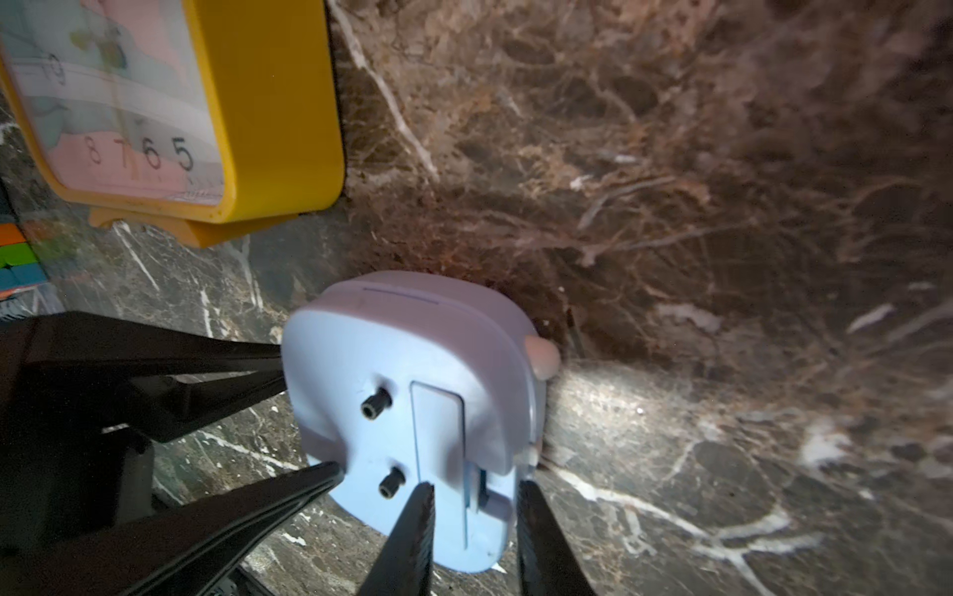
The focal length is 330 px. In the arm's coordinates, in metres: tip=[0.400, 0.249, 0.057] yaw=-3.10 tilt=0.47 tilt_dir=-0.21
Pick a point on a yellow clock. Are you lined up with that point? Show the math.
Yellow clock: pixel (173, 102)
Spot straight below the gripper: (479, 488)
Offset right in the picture ≈ -0.118 m
Offset up in the picture ≈ 0.102 m
Picture right, in the arm's axes = (cos(yaw), sin(yaw)) = (cos(-3.10), sin(-3.10)) = (-0.999, -0.042)
Picture up, in the arm's axes = (-sin(yaw), cos(yaw)) = (0.042, -0.999)
Move = offset right × picture right + offset up × picture up = -0.118 × (-0.999, -0.042) + 0.102 × (0.042, -0.999) = (0.122, -0.097) m
Target = tip + move = (0.400, 0.249) + (0.122, -0.097) = (0.522, 0.152) m
Length of the move = √(0.122² + (-0.097)²) = 0.156 m
Lined up (within 0.02 m)? 0.156 ≥ 0.02, so no
